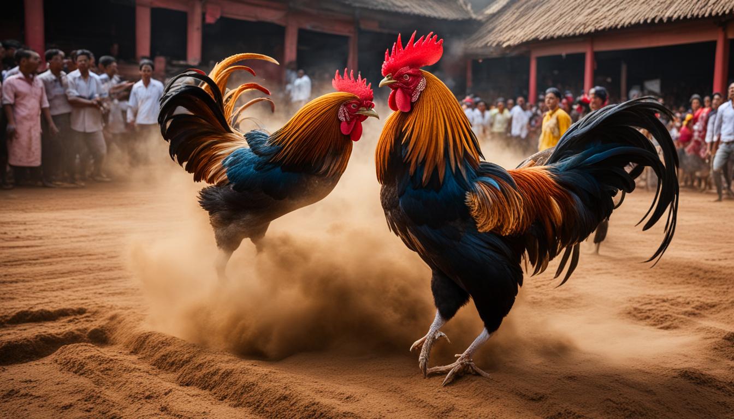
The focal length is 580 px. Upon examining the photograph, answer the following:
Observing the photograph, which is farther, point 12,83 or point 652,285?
point 12,83

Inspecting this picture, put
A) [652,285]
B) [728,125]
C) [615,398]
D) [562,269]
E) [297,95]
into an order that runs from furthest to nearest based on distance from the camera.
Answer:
1. [297,95]
2. [728,125]
3. [652,285]
4. [562,269]
5. [615,398]

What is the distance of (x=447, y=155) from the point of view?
3.30m

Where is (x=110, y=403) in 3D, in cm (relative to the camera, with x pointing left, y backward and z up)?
(137, -310, -104)

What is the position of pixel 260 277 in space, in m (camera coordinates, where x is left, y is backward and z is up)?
(0.80, -4.36, -0.52)

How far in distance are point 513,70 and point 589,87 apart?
21.8 ft

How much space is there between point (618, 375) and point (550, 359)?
43 centimetres

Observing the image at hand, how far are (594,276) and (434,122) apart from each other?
365cm

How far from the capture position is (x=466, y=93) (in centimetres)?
2545

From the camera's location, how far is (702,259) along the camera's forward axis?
21.7 ft

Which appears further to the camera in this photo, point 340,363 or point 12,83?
point 12,83

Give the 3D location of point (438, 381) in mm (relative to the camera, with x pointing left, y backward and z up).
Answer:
(-419, -3383, -1004)

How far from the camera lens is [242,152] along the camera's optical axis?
4.37 m

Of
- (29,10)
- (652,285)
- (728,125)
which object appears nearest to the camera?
(652,285)

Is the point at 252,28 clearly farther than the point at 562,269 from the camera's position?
Yes

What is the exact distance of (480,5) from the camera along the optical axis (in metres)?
35.3

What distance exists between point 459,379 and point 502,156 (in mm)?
13249

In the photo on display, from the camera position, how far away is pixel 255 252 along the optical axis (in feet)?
16.9

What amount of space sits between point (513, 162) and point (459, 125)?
1298 cm

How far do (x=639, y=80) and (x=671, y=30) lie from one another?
4678 mm

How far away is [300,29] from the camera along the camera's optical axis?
73.0 ft

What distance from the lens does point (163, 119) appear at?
4332 millimetres

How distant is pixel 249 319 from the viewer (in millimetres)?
3902
